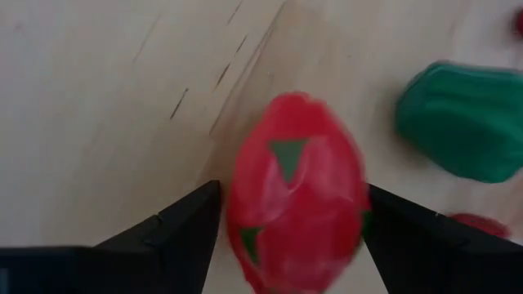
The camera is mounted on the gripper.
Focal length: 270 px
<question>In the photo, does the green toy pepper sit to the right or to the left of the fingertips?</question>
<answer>right</answer>
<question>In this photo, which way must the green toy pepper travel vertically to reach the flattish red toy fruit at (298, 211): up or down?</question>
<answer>down</answer>
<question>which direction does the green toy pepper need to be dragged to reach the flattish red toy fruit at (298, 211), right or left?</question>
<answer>left</answer>
